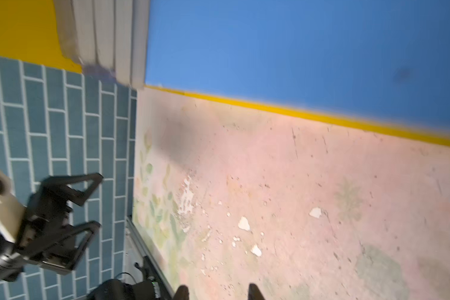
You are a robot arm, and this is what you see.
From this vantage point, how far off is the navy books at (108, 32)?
The camera is 0.116 m from the navy books at (108, 32).
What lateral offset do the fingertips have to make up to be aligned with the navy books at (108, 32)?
Estimate: 0.059 m left.
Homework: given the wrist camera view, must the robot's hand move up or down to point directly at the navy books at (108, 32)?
Camera frame says up.
